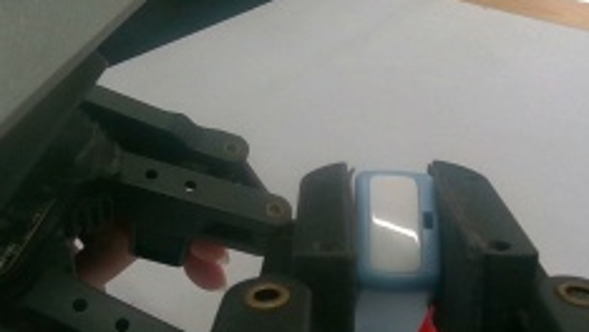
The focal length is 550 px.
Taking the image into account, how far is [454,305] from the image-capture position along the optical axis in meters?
0.080

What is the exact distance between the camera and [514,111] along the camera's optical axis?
33.7 centimetres

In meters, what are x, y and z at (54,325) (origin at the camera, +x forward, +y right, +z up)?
(0.120, -0.051, -0.034)

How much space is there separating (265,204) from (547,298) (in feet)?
0.300

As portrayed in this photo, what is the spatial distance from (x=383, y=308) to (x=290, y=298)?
26 millimetres

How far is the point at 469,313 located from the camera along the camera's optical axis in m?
0.074

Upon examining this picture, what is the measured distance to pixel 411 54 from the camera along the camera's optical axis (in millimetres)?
426

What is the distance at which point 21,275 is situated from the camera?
0.122 meters

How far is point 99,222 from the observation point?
0.496 ft

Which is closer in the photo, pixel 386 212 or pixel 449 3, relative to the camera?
pixel 386 212

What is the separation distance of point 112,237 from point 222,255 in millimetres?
32

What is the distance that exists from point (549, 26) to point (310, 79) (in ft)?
0.643

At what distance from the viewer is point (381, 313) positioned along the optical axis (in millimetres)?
90

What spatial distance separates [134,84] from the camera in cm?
46.8

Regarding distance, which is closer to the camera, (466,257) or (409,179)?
(466,257)

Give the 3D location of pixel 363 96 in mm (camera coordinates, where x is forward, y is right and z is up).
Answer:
(387, 50, 49)

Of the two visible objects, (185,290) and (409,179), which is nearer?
(409,179)

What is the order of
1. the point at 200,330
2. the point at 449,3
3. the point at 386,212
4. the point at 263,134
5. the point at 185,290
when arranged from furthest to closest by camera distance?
1. the point at 449,3
2. the point at 263,134
3. the point at 185,290
4. the point at 200,330
5. the point at 386,212

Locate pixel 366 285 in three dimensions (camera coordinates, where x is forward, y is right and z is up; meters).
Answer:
(0.085, 0.011, -0.019)

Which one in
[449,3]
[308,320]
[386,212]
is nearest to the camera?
[308,320]

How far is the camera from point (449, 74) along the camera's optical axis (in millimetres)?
391

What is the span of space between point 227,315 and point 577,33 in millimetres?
423

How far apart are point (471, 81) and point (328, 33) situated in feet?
0.507
